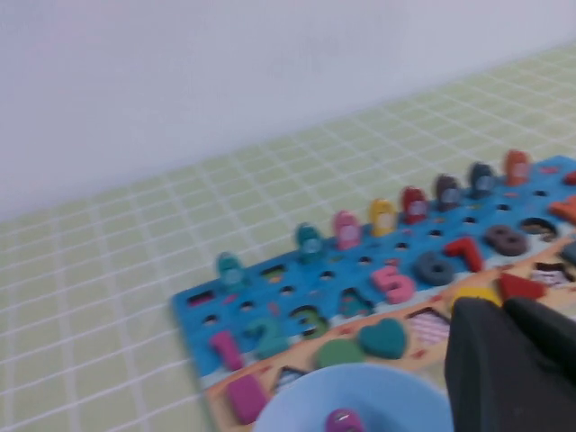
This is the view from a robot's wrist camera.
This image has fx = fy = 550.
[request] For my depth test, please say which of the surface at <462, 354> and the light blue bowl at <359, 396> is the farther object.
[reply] The light blue bowl at <359, 396>
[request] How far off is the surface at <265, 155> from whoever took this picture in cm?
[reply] 74.7cm
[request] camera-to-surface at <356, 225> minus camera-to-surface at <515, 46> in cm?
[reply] -38.7cm
